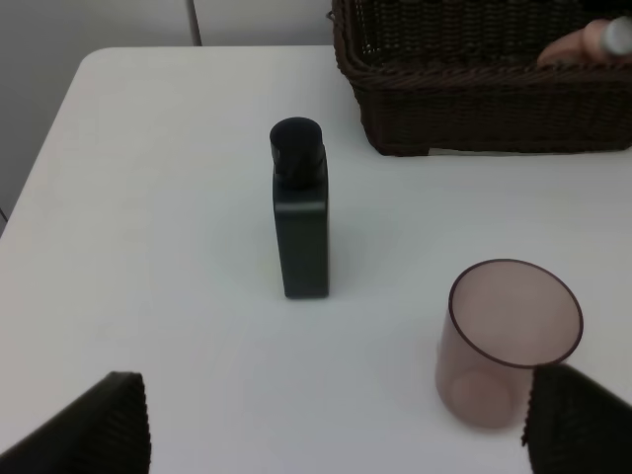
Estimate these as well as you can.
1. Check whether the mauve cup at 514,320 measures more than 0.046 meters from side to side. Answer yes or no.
yes
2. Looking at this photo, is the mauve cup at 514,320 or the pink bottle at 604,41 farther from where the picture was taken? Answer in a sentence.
Checking the mauve cup at 514,320 against the pink bottle at 604,41, the farther from the camera turns out to be the pink bottle.
